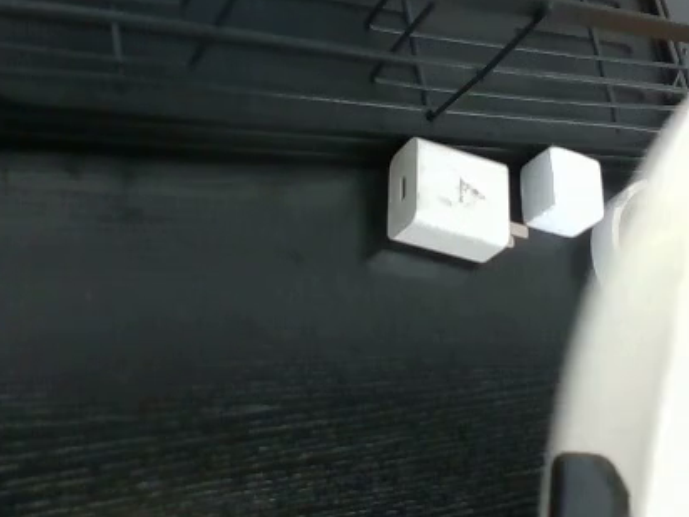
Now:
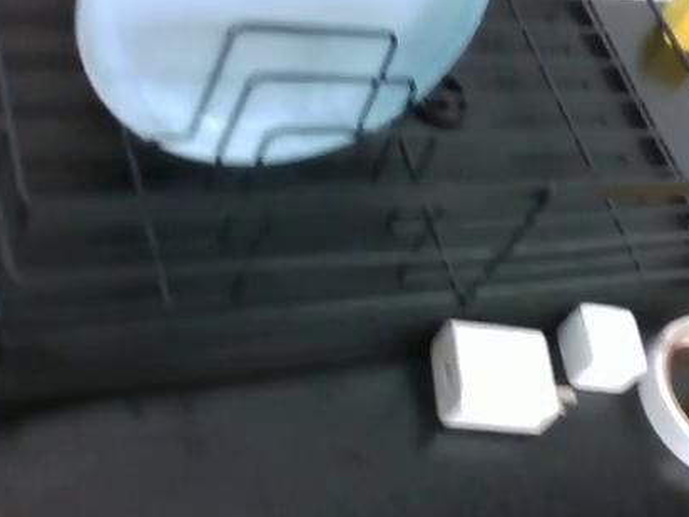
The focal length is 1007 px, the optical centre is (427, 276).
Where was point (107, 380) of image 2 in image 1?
[45, 128]
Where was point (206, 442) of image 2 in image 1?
[143, 212]
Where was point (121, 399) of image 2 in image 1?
[57, 151]
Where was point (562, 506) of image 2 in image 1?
[495, 338]
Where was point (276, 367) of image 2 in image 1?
[226, 150]
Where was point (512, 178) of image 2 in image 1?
[501, 2]
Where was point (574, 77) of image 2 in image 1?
out of view
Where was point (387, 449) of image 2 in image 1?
[329, 253]
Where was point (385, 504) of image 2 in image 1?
[319, 306]
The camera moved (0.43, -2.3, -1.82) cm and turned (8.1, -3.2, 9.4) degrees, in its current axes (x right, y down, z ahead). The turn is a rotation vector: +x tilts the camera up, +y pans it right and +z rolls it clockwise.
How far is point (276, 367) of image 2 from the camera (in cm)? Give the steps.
Match in image 1: (226, 150)
Lens distortion: small
Without the rotation = (226, 150) rotated by (-8.1, 3.2, -9.4) degrees = (279, 322)
Shift in y = 322 - 367 = -45 px
Pixels from centre = 322 - 276 = 46 px
Depth = (focal length * move down - pixels from centre * move ahead) / shift = (1007 * (-2.3) - 46 * (-1.82)) / (-45) = (-2316.1 - (-83.72)) / (-45) = -2232.38 / (-45) = 49.6 cm
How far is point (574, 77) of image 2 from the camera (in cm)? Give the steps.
Match in image 1: out of view, so can't triangulate
Depth ~ 73.1 cm
